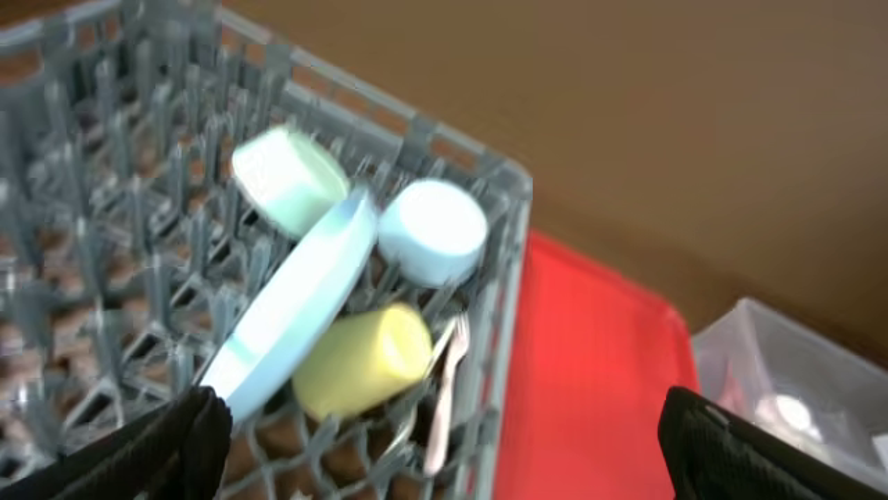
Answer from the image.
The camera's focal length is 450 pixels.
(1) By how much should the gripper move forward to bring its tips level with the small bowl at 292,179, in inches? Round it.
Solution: Roughly 12in.
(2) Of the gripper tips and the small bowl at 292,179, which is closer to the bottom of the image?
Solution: The gripper tips.
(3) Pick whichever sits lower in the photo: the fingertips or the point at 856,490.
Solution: The point at 856,490.
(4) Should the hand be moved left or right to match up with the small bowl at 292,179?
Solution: Left.
